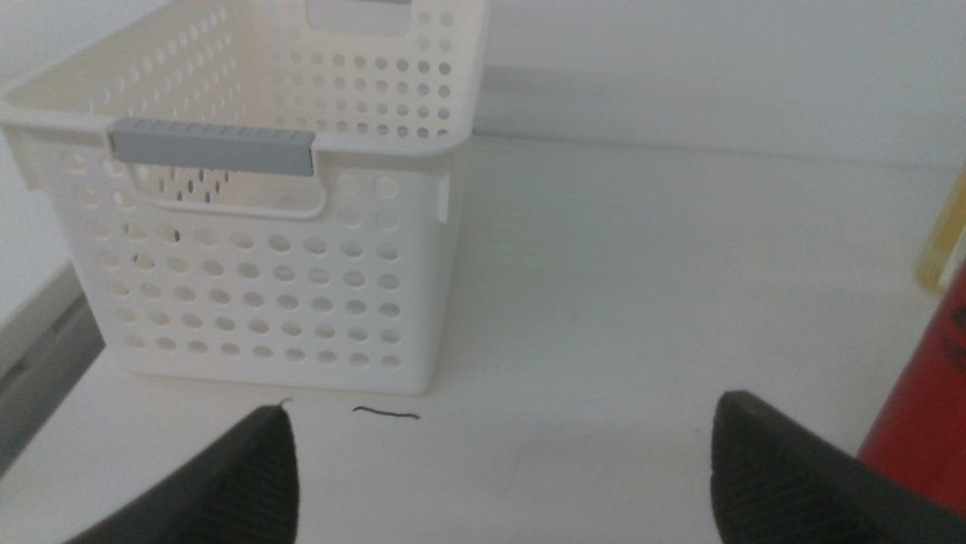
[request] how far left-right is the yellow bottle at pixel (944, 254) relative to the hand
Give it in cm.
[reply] right 29.4 cm
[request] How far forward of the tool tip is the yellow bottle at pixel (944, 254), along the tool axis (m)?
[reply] ~0.311 m
